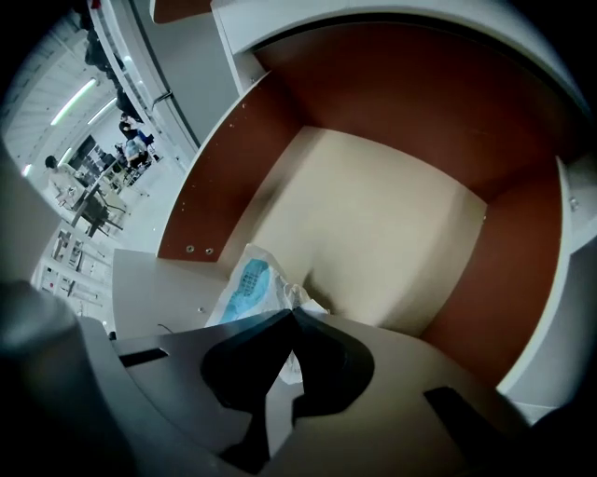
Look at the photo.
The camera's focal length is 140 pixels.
[request] Is it the point at (202,141) or the point at (320,145) that's closer to the camera?
[reply] The point at (320,145), it seems.
[request] Estimate the distance between the camera and the open brown wooden drawer at (223,176). A rough figure will do.
[reply] Roughly 15 centimeters from the viewpoint.
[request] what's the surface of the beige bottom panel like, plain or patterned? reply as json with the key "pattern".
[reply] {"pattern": "plain"}
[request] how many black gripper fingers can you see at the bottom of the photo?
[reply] two
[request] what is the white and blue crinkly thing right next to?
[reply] it's right next to the tips of the black gripper fingers.
[request] Tell me the distance from the viewpoint to the point at (228,199). A rough figure will do.
[reply] 18 centimeters, roughly.
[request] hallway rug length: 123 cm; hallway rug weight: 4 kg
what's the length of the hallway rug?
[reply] 123 cm
